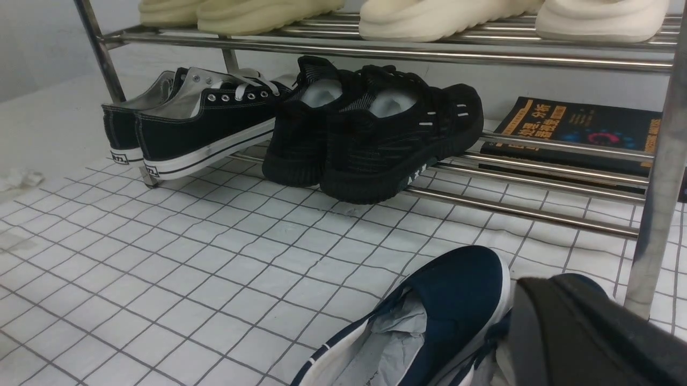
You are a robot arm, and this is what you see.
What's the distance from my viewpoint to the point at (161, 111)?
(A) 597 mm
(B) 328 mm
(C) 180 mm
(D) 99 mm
A
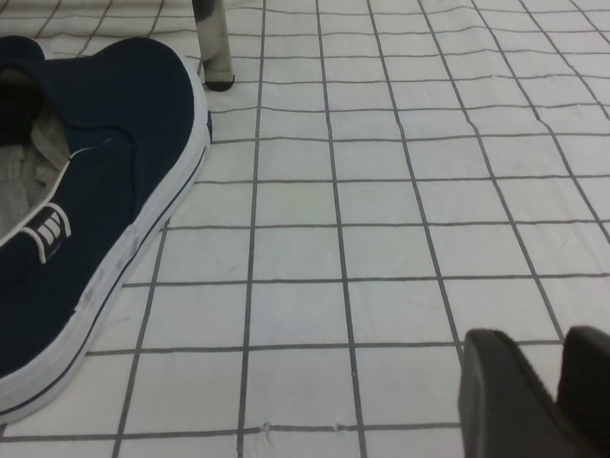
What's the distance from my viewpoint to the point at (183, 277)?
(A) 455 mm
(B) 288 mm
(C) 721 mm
B
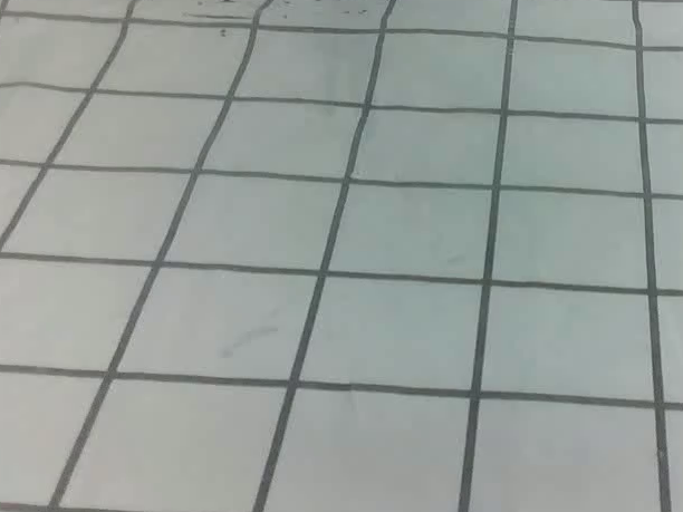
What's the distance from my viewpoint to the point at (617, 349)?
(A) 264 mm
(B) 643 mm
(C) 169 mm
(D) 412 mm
A
